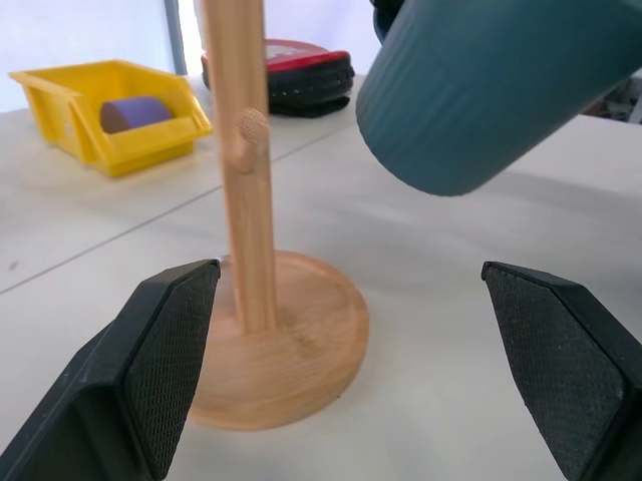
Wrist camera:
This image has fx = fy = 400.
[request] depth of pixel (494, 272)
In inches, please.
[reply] 4.0
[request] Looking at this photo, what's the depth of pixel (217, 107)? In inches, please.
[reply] 6.0
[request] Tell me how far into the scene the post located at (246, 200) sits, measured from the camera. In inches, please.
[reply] 6.8
